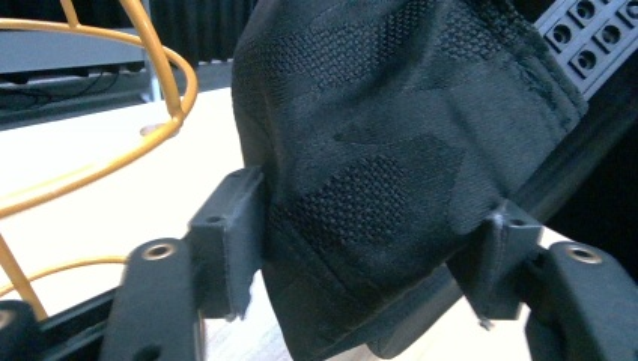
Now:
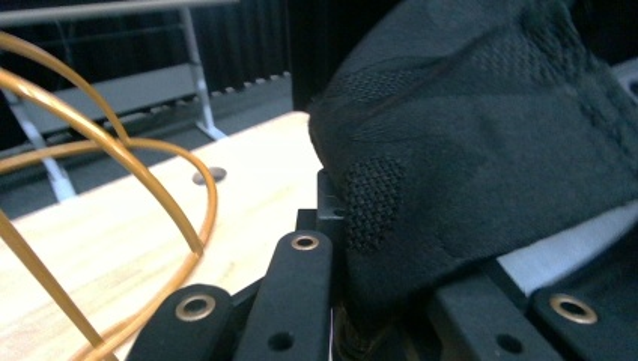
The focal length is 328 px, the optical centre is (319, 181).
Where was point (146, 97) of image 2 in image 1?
[81, 57]
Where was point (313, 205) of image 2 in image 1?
hidden
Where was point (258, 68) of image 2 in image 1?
[214, 47]
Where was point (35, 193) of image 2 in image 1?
out of view
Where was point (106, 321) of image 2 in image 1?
hidden
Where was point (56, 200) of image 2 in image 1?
out of view
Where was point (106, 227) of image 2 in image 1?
[23, 171]
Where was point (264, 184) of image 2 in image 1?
[219, 144]
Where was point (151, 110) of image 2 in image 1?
[89, 75]
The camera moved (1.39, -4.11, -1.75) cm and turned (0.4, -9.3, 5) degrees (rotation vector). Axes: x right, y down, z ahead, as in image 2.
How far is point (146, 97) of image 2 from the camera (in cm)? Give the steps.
Match in image 1: (81, 57)
Lens distortion: small
With the camera's turn undone = (81, 57) rotated by (-0.4, 9.3, -5) degrees = (146, 88)
Disparity in y = 88 - 97 = -9 px, too small to triangulate
Estimated depth ≈ 161.5 cm
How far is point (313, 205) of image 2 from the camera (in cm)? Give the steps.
Match in image 1: hidden, so can't triangulate
Estimated depth ≈ 42.6 cm
